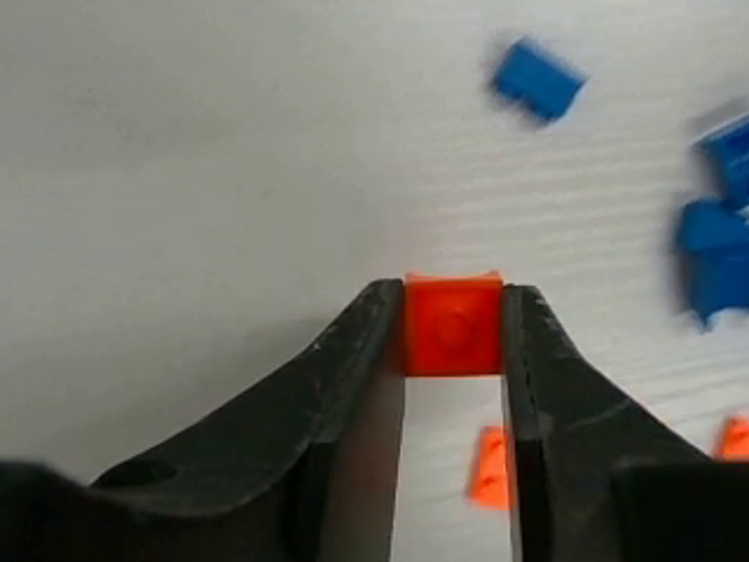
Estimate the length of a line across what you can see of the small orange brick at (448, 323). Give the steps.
Physical size ≈ 1.6 cm
Endpoints: (448, 277), (448, 378)
Apparent size = 378 - 277 = 101 px
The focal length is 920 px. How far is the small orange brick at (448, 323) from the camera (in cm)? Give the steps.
Depth = focal length · physical size / apparent size = 920 · 1.6 / 101 = 14.6 cm
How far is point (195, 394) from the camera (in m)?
0.181
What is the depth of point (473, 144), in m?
0.188
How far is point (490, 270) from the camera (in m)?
0.190
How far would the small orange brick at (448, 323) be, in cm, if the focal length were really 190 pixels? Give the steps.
Depth = focal length · physical size / apparent size = 190 · 1.6 / 101 = 3.0 cm
